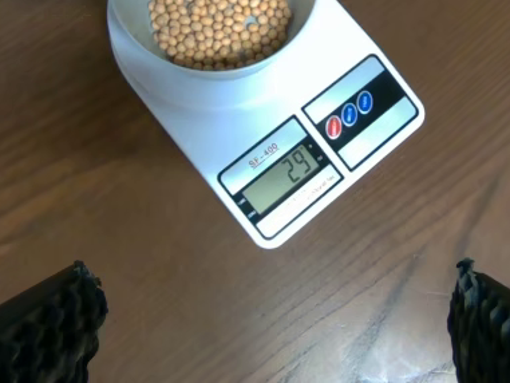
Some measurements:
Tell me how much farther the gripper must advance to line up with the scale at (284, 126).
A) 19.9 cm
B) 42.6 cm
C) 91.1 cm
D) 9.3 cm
A) 19.9 cm

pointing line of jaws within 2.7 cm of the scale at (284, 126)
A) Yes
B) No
B) No

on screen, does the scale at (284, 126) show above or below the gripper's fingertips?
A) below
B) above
B) above

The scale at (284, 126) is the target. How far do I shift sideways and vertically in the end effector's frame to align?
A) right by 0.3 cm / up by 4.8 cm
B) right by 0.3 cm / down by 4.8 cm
B) right by 0.3 cm / down by 4.8 cm

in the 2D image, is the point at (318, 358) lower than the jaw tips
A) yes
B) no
A) yes

